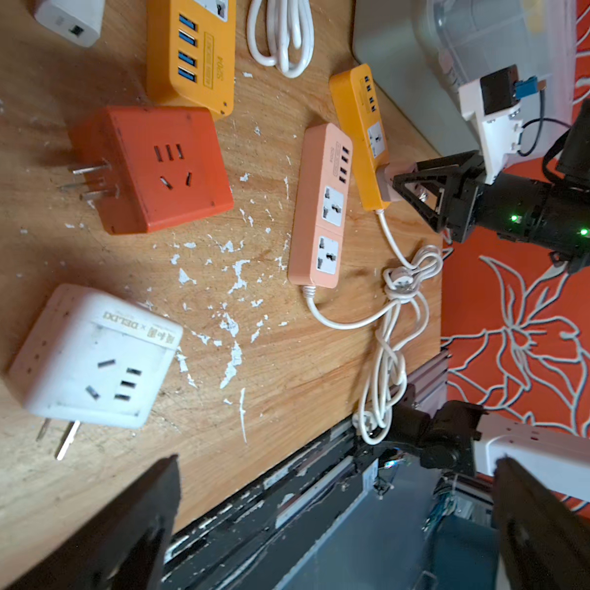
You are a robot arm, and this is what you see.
Question: How much more forward travel do the fingers need to be level with the orange cube socket at pixel (148, 152)? Give it in cm.
Answer: 12.3 cm.

Question: what's the in-plane offset to the orange cube socket at pixel (148, 152) from the tool tip's line
Give it in cm.
Answer: Left 9.7 cm; up 6.8 cm.

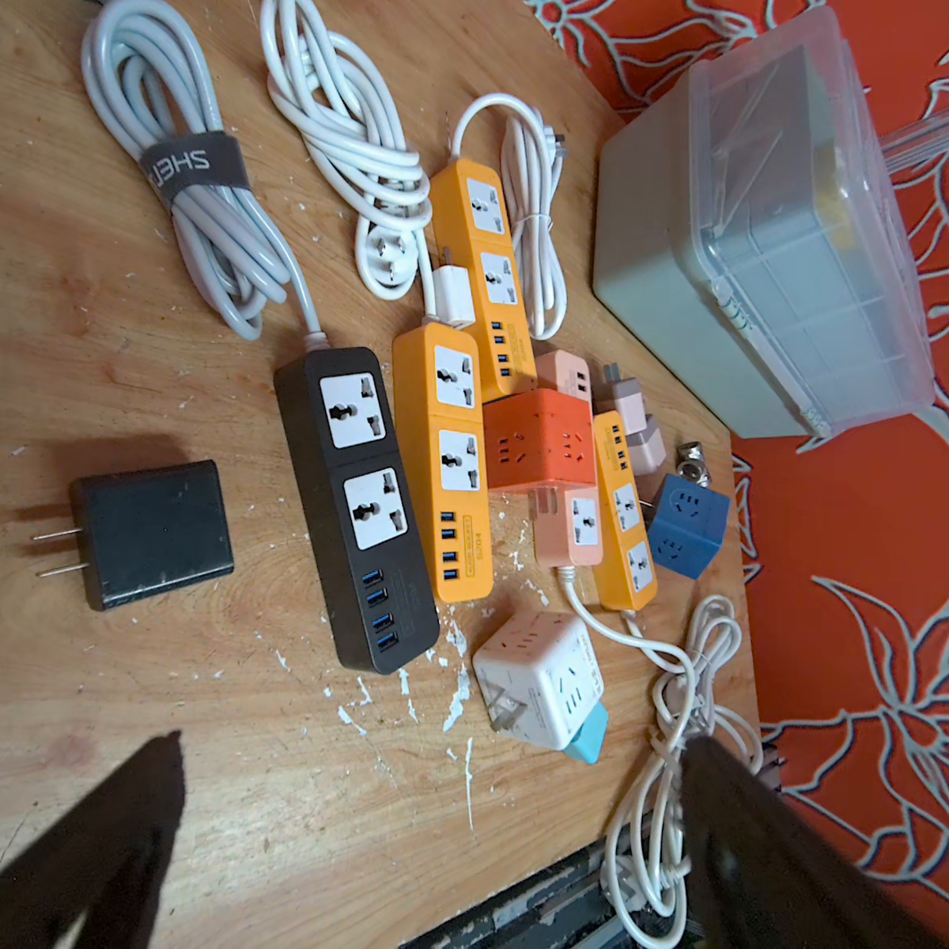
Question: How much more forward travel do the fingers need to be level with the yellow socket strip at pixel (472, 232)? Give it in cm.
Answer: 32.4 cm.

Question: what's the in-plane offset to the yellow socket strip at pixel (472, 232) from the tool tip's line
Give it in cm.
Answer: Right 3.3 cm; up 5.4 cm.

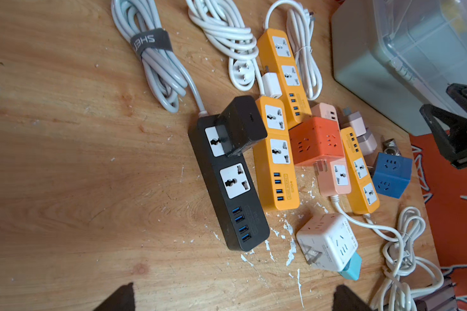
Question: How much more forward travel do the fingers need to be level with the black plug block at pixel (232, 193)? Give it in cm.
Answer: 15.2 cm.

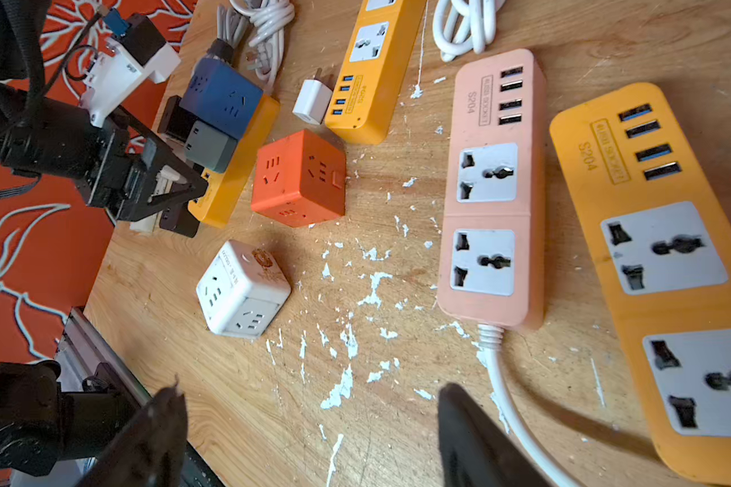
Question: How much more forward travel do the fingers need to be level with the small yellow power strip at pixel (394, 4)? Give it in cm.
Answer: 30.3 cm.

